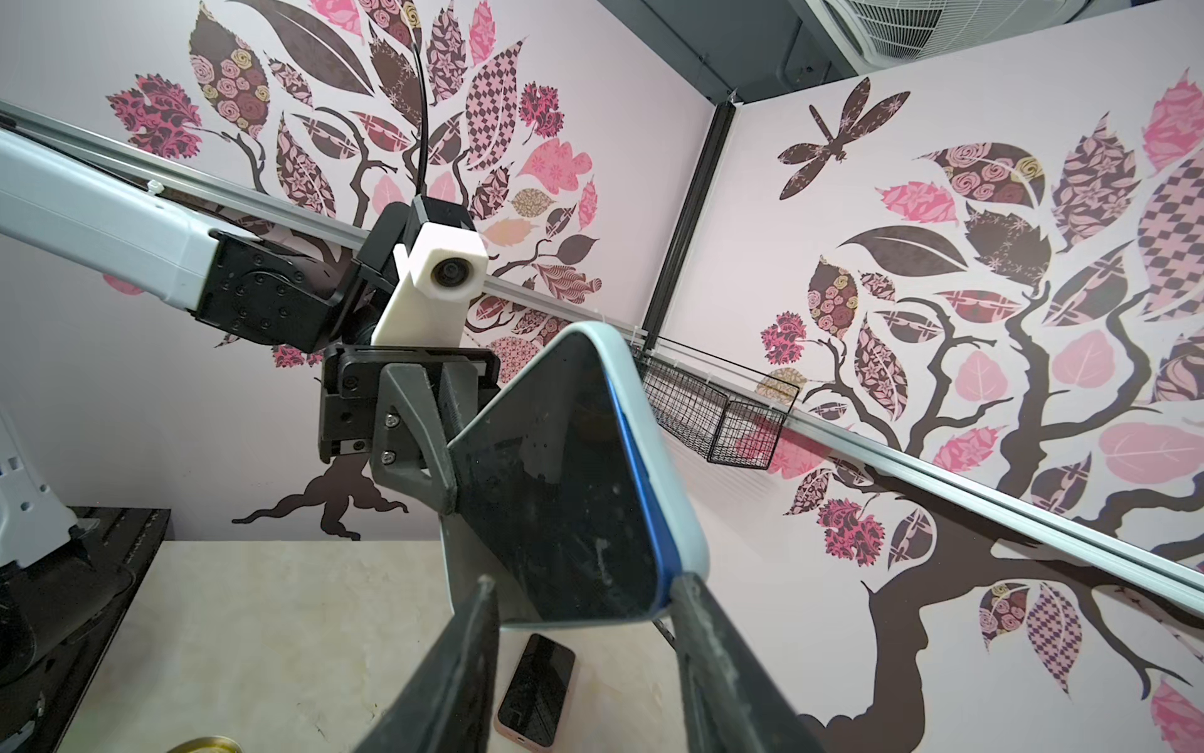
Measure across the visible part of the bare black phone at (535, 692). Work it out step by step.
Real size ≈ 7.5 cm
Opposite edges: (510, 682), (566, 706)
Size in the image = sqrt((566 - 510)^2 + (706 - 682)^2) = 61 px
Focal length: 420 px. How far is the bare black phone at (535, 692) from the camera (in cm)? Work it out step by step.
Distance = focal length * real size / size in the image = 420 * 7.5 / 61 = 51.6 cm
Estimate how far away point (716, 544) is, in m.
0.749
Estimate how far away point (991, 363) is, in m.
0.499
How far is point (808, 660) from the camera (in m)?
0.598
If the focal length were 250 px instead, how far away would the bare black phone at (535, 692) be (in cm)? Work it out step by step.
Distance = focal length * real size / size in the image = 250 * 7.5 / 61 = 30.7 cm
